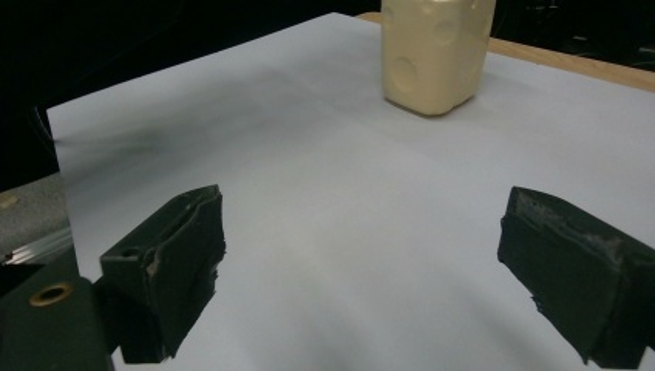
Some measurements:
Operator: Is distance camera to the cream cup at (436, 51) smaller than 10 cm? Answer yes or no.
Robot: no
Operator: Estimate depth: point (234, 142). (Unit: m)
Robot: It's 0.34 m away.
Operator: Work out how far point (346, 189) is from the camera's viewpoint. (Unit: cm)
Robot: Estimated at 27 cm.
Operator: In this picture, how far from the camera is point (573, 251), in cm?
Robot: Roughly 7 cm.
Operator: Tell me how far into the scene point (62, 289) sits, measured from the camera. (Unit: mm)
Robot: It's about 60 mm away.
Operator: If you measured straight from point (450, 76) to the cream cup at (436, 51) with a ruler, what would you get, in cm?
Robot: My estimate is 3 cm.
